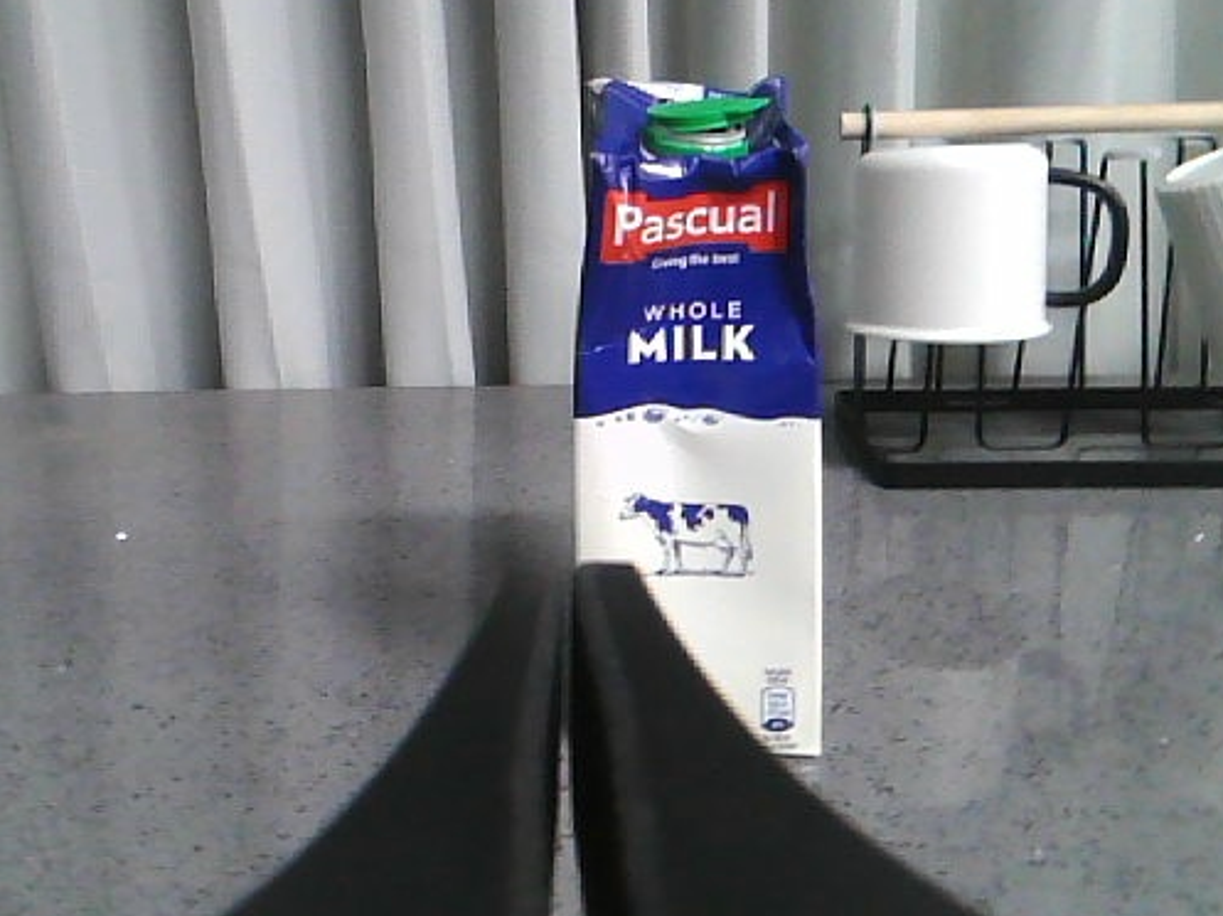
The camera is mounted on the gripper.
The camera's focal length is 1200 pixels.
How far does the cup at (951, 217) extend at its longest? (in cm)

I make the cup at (951, 217) about 12.4 cm.

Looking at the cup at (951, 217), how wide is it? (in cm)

That'd be about 8.7 cm.

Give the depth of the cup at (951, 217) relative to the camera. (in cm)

Depth: 54.3 cm.

